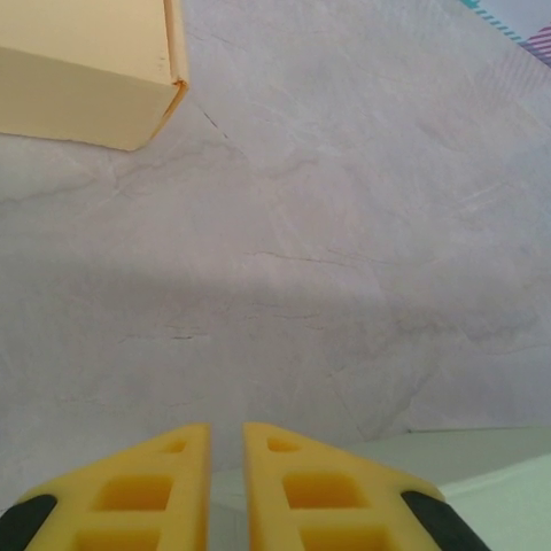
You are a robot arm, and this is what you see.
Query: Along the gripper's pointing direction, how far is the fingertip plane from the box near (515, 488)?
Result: It's 0.6 cm.
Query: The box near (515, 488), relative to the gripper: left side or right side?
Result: Confirmed: right.
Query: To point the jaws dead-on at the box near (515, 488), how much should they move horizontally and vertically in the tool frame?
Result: Shift 7.0 cm to the right and 2.1 cm down.
